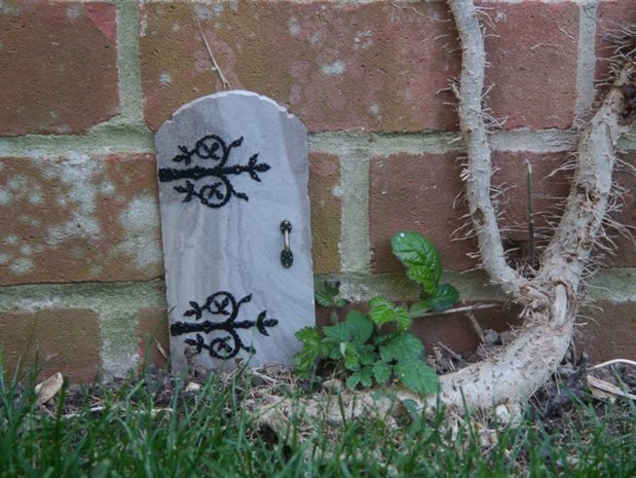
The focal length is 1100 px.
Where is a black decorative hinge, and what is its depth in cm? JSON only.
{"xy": [217, 172], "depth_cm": 54.7}
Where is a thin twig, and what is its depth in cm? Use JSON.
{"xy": [213, 59], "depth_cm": 54.1}
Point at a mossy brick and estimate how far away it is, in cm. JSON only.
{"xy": [445, 207], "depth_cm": 56.3}
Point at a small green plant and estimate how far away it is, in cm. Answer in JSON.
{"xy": [368, 332], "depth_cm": 54.4}
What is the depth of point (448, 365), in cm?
56.5
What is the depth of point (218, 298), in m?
0.559
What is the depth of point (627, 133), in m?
0.551
